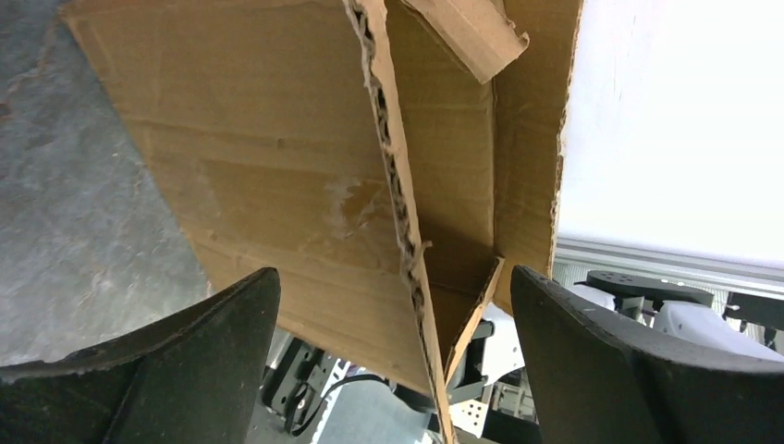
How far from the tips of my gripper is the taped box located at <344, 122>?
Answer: roughly 2.4 inches
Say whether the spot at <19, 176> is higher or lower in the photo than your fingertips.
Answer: higher
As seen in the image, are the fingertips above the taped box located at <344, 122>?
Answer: no
